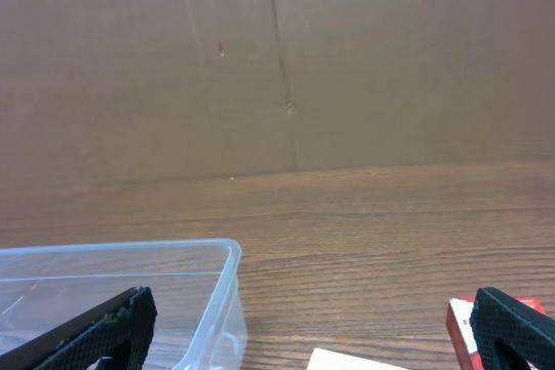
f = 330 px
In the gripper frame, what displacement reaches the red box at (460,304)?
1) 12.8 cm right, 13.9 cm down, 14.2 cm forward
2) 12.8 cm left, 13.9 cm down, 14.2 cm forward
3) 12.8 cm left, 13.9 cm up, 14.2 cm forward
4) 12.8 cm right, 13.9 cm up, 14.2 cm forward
1
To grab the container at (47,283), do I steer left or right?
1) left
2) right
1
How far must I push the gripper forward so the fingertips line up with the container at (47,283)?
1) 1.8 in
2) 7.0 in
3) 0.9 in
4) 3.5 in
2
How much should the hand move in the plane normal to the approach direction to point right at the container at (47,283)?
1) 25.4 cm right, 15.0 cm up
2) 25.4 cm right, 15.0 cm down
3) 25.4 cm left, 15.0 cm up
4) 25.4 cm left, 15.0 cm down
4
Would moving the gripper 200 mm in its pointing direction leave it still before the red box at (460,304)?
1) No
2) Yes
1
